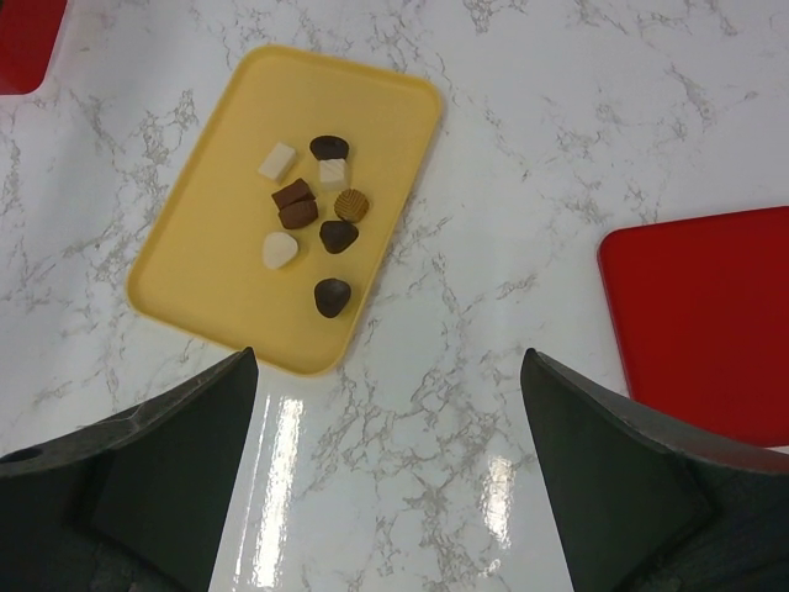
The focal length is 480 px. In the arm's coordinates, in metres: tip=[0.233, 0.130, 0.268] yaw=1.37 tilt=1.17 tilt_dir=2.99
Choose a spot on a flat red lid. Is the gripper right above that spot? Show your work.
Flat red lid: pixel (702, 321)
Going straight down, the gripper lands at: (429, 416)
Gap right in the image: about 0.220 m
Gap up in the image: about 0.069 m
Image right, in the arm's axes = (cos(yaw), sin(yaw)) = (cos(1.37), sin(1.37)) = (0.199, 0.980)
Image up, in the arm's axes = (-sin(yaw), cos(yaw)) = (-0.980, 0.199)
Move = gap right * image right + gap up * image up = 0.220 * (0.199, 0.980) + 0.069 * (-0.980, 0.199) = (-0.024, 0.229) m
Target = tip + move = (0.233, 0.130) + (-0.024, 0.229) = (0.209, 0.359) m
Distance to move = sqrt((-0.024)^2 + 0.229^2) = 0.230 m
Lined up (within 0.02 m)? 0.230 >= 0.02, so no
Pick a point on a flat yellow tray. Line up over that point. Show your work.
Flat yellow tray: pixel (210, 248)
Going straight down, the gripper lands at: (429, 416)
Gap right in the image: about -0.202 m
Gap up in the image: about 0.156 m
Image right, in the arm's axes = (cos(yaw), sin(yaw)) = (cos(1.37), sin(1.37)) = (0.199, 0.980)
Image up, in the arm's axes = (-sin(yaw), cos(yaw)) = (-0.980, 0.199)
Move = gap right * image right + gap up * image up = -0.202 * (0.199, 0.980) + 0.156 * (-0.980, 0.199) = (-0.193, -0.167) m
Target = tip + move = (0.233, 0.130) + (-0.193, -0.167) = (0.040, -0.037) m
Distance to move = sqrt((-0.193)^2 + (-0.167)^2) = 0.255 m
Lined up already (within 0.02 m)? 0.255 >= 0.02, so no
